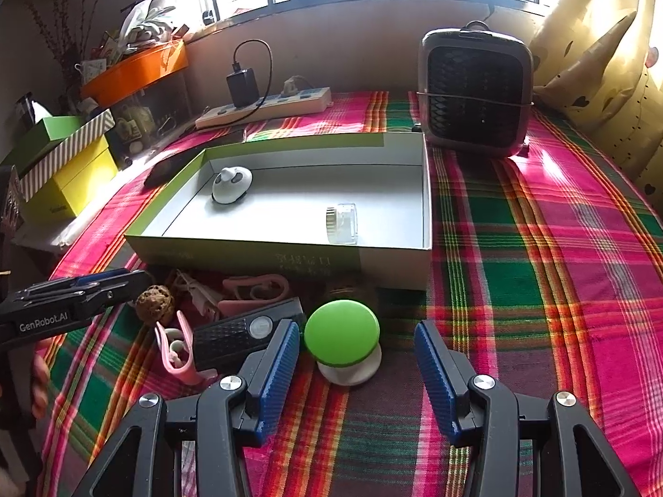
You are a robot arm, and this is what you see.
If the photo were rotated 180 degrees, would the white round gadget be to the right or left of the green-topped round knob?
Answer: Right
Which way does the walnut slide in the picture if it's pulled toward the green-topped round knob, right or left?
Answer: Right
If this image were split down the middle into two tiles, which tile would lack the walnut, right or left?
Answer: Right
